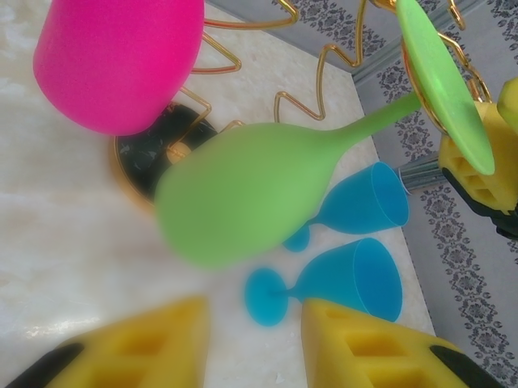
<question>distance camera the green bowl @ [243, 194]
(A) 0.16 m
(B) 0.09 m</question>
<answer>(A)</answer>
